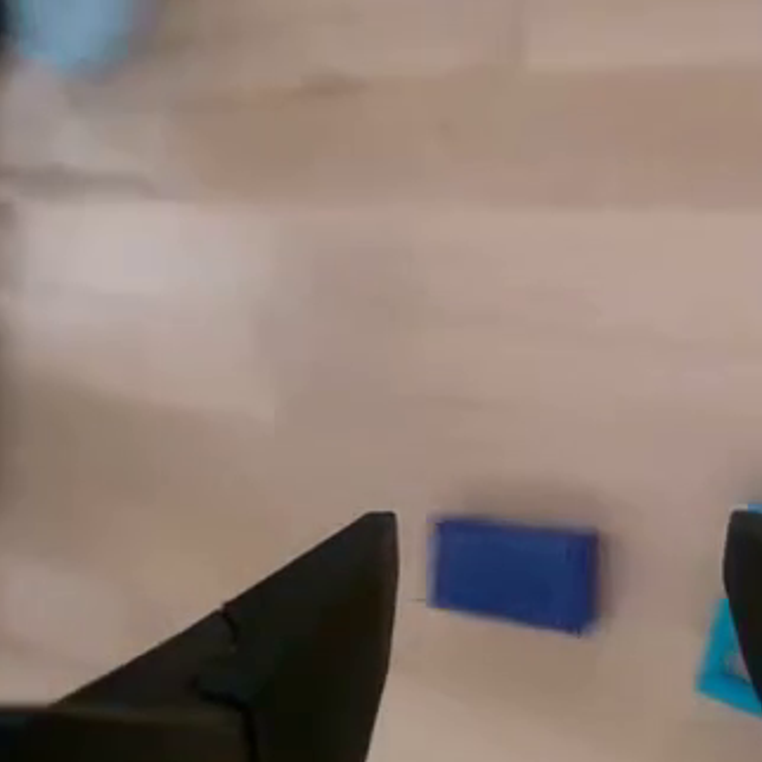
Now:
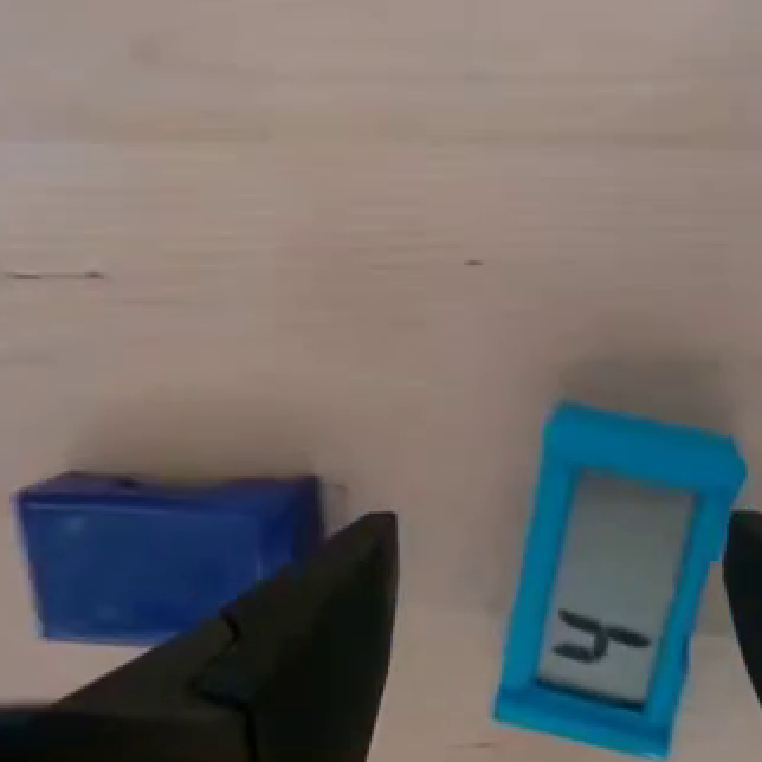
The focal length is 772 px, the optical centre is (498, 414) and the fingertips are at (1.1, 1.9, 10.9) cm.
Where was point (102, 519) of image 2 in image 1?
[474, 540]
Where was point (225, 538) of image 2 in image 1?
[545, 558]
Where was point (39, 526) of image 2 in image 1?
[443, 540]
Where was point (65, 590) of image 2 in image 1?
[449, 579]
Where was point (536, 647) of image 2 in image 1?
[722, 649]
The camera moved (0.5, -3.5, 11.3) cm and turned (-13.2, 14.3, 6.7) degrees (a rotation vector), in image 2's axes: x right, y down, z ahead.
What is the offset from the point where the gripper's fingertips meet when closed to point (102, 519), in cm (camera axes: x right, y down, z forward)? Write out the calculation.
Match in image 1: (474, 540)
Lens distortion: small
Without the rotation = (474, 540) rotated by (13.2, -14.3, -6.7) degrees = (281, 375)
Parallax in x = 281 − 102 = 179 px
Pixels from centre = 281 − 498 = -217 px
Depth = (focal length × move right − pixels from centre × move ahead) / parallax = (772 × 0.5 − (-217) × 11.3) / 179 = (386 − (-2452.1)) / 179 = 2838.1 / 179 = 15.9 cm
Right of the camera = (x − centre x) × depth / focal length = (102 − 498) × 15.9 / 772 = -8.2 cm
Down from the camera = (y − centre y) × depth / focal length = (519 − 414) × 15.9 / 772 = 2.2 cm
Offset = (right, down, depth) − fingertips = (-8.2, 2.2, 15.9) − (1.1, 1.9, 10.9) = (-9.3, 0.3, 5.0) cm
Between the fingers? no
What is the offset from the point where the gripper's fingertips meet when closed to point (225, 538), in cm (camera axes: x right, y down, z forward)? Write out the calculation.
Match in image 1: (545, 558)
Lens distortion: small
Without the rotation = (545, 558) rotated by (13.2, -14.3, -6.7) degrees = (357, 384)
Parallax in y = 384 − 538 = -154 px
Pixels from centre = 384 − 414 = -30 px
Depth = (focal length × move down − pixels from centre × move ahead) / parallax = (772 × (-3.5) − (-30) × 11.3) / (-154) = (-2702 − (-339)) / (-154) = -2363 / (-154) = 15.3 cm
Right of the camera = (x − centre x) × depth / focal length = (225 − 498) × 15.3 / 772 = -5.4 cm
Down from the camera = (y − centre y) × depth / focal length = (538 − 414) × 15.3 / 772 = 2.5 cm
Offset = (right, down, depth) − fingertips = (-5.4, 2.5, 15.3) − (1.1, 1.9, 10.9) = (-6.5, 0.6, 4.4) cm
Between the fingers? no
